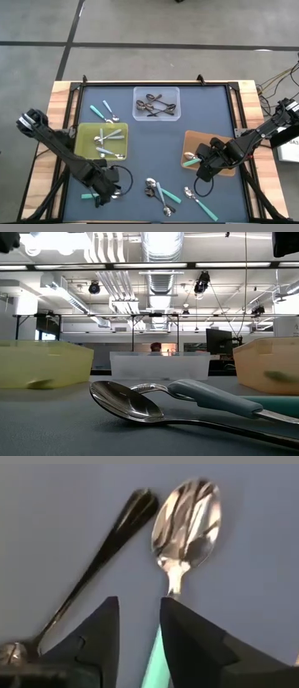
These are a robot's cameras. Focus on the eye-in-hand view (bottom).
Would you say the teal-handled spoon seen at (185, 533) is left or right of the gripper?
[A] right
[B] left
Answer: [A]
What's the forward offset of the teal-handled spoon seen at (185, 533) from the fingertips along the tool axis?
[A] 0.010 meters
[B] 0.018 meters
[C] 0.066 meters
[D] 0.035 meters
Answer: [C]
